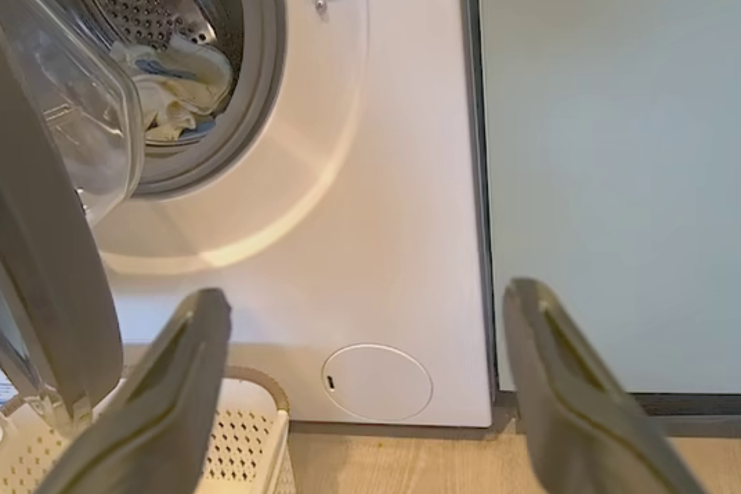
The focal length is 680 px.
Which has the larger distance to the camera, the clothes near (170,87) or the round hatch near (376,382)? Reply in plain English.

The round hatch is further away.

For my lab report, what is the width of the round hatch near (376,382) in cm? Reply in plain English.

Just about 11.2 cm.

